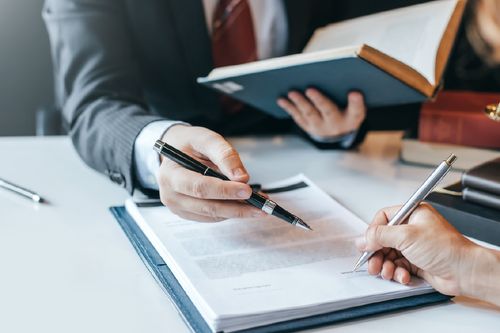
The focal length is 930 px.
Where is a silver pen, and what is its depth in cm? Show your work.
Pixel: (414, 201)
Endpoints: (353, 271), (454, 155)
Size in the image = √((454 − 353)² + (271 − 155)²) = 154 px
True size ≈ 12.0 cm
Distance from the camera = focal length × true size ÷ size in the image = 930 × 12.0 ÷ 154 = 72.5 cm
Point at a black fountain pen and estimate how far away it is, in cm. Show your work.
Pixel: (210, 172)
Endpoints: (156, 144), (310, 228)
Size in the image = √((310 − 156)² + (228 − 144)²) = 175 px
True size ≈ 14.9 cm
Distance from the camera = focal length × true size ÷ size in the image = 930 × 14.9 ÷ 175 = 79.2 cm
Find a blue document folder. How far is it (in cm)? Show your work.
Pixel: (278, 327)
Endpoints: (137, 252), (446, 300)
Size in the image = √((446 − 137)² + (300 − 252)²) = 313 px
True size ≈ 23.9 cm
Distance from the camera = focal length × true size ÷ size in the image = 930 × 23.9 ÷ 313 = 71.0 cm
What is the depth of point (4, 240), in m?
0.81
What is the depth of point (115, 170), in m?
0.95
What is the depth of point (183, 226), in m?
0.81
